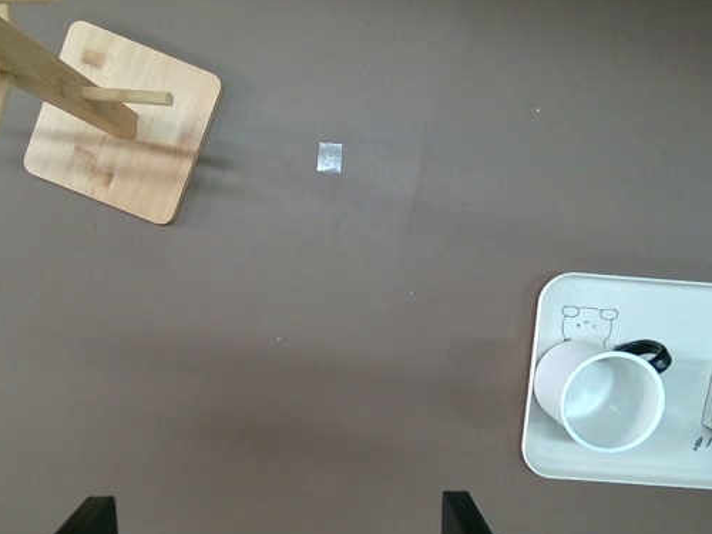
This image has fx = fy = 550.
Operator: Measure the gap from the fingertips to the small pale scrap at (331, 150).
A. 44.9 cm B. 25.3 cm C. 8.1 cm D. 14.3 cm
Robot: A.
